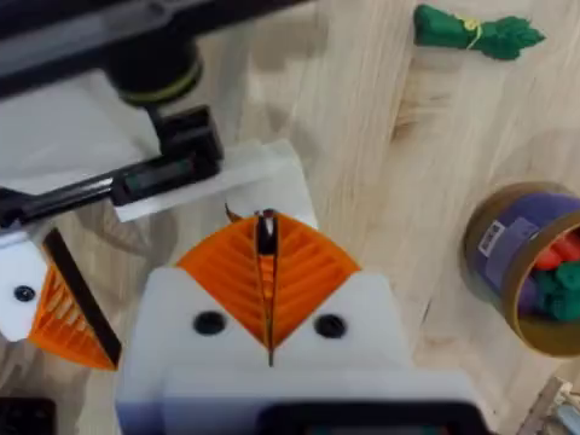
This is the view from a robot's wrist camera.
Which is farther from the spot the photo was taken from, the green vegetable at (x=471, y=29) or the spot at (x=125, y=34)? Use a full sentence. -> Between the green vegetable at (x=471, y=29) and the spot at (x=125, y=34), the object deeper in the scene is the green vegetable at (x=471, y=29).
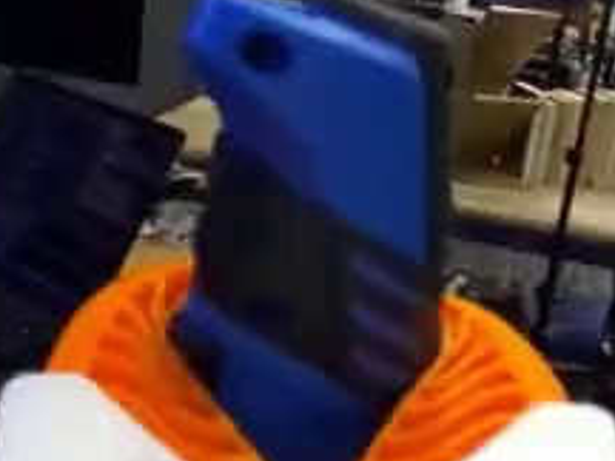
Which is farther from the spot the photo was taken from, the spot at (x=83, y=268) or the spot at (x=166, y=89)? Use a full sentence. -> Between the spot at (x=83, y=268) and the spot at (x=166, y=89), the object deeper in the scene is the spot at (x=166, y=89).
